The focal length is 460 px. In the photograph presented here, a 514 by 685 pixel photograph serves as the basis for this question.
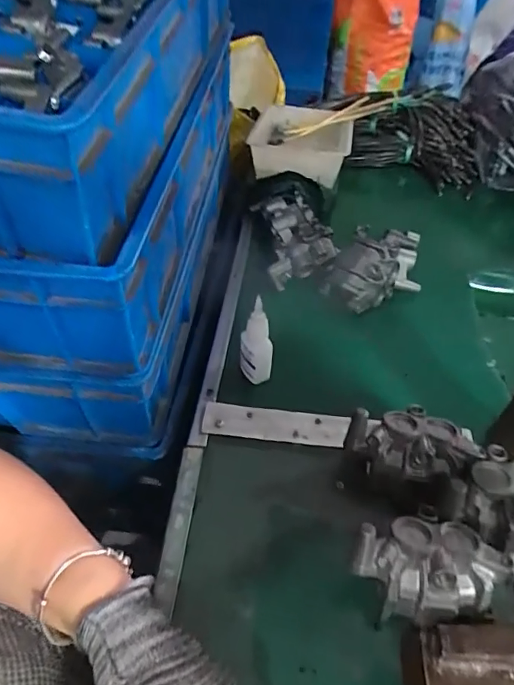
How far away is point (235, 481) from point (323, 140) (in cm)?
68.7

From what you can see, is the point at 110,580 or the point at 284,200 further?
the point at 284,200

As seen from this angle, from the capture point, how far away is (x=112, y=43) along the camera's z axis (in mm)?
425

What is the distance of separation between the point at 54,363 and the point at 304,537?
0.260 metres

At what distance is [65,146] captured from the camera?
25.7cm

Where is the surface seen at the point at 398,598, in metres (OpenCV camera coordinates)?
(0.100, 0.180, 0.328)

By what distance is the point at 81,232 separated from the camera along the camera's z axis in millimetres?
307

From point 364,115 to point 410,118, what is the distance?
10.4cm

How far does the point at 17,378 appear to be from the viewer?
1.355 feet

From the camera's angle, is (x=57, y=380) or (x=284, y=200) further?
(x=284, y=200)

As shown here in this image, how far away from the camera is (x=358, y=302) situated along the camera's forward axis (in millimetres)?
560

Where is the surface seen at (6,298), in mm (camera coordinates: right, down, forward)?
(-186, -33, 345)

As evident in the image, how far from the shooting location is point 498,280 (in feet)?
2.124

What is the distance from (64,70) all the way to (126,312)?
0.668 feet

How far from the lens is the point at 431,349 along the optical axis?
57.0 centimetres

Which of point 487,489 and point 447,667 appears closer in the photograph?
point 447,667

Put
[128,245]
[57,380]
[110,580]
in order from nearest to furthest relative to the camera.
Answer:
[110,580] < [128,245] < [57,380]

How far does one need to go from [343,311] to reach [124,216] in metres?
0.305

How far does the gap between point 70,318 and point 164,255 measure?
0.154 m

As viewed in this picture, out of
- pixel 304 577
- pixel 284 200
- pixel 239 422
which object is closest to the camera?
pixel 304 577

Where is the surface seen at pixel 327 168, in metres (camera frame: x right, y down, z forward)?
(0.106, -0.262, 0.698)

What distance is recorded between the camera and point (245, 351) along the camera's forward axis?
0.465m

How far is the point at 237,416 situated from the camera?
45.4cm
